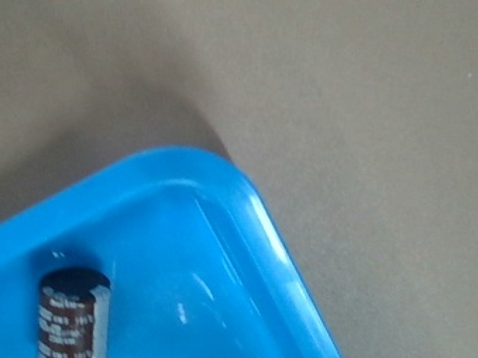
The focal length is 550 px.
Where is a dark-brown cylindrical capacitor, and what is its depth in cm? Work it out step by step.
Position in the image: (75, 293)
Endpoints: (39, 331), (105, 333)
Size in pixels = sqrt((105 - 39)^2 + (333 - 331)^2) = 66 px
Real size: about 2.6 cm
Distance from the camera = focal length * real size / size in pixels = 550 * 2.6 / 66 = 21.7 cm
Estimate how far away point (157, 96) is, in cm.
21.5
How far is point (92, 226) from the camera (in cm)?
22.9
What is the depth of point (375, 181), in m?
0.228
